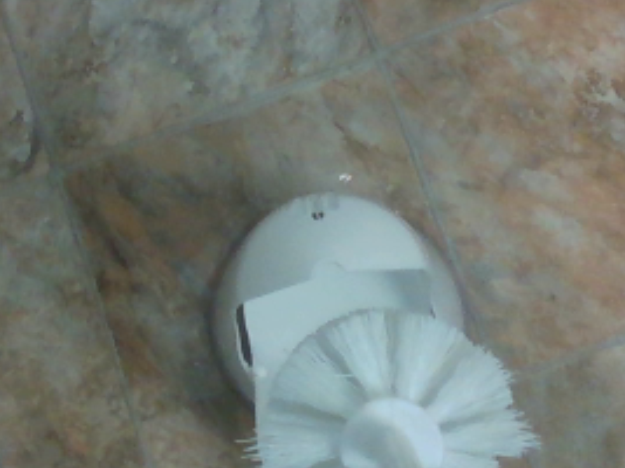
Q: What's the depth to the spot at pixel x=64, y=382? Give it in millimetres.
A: about 781 mm
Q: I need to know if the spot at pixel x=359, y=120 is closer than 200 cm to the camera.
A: yes
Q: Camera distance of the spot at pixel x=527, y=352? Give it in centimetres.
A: about 77.2 cm
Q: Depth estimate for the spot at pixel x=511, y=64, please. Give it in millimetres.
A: about 790 mm
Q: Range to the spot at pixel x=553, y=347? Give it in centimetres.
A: about 77.2 cm
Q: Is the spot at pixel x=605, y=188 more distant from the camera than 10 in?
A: yes
